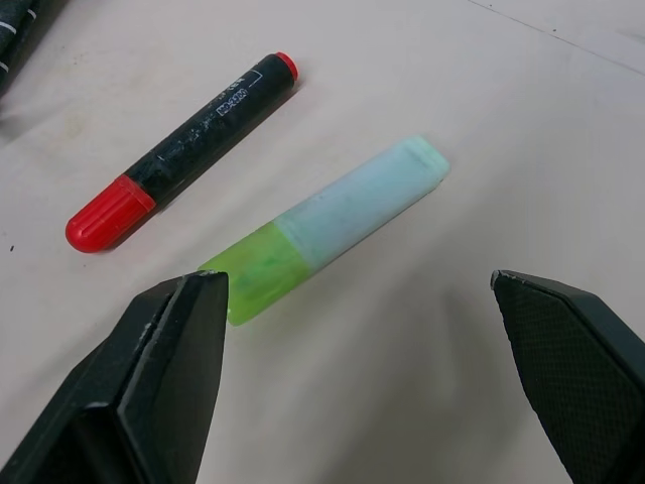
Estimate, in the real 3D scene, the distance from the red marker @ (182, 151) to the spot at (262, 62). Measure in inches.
2.2 inches.
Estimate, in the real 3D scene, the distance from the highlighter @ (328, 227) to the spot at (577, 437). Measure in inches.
3.5 inches.
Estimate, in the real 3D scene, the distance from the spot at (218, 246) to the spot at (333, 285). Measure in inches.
1.8 inches.
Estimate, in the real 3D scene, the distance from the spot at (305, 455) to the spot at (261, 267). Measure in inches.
2.2 inches.
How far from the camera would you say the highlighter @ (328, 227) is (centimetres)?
13.8 centimetres.
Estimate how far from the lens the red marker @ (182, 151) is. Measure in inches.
5.9 inches.
